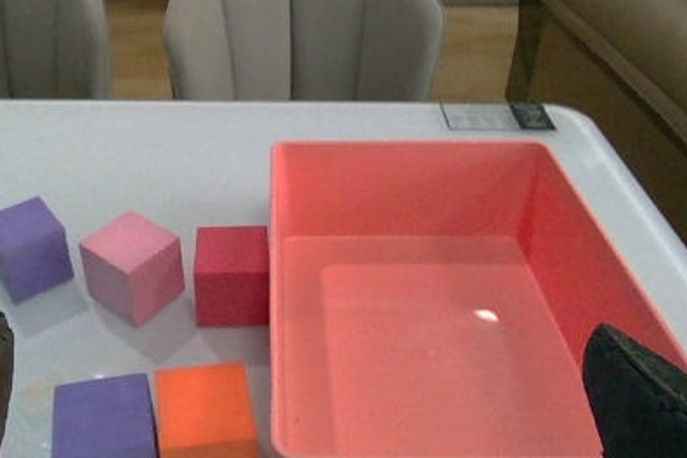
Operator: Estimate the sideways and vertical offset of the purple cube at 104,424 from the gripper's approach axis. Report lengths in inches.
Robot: 3.7 in left and 10.7 in down.
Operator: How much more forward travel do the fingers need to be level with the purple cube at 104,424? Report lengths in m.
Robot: 0.221 m.
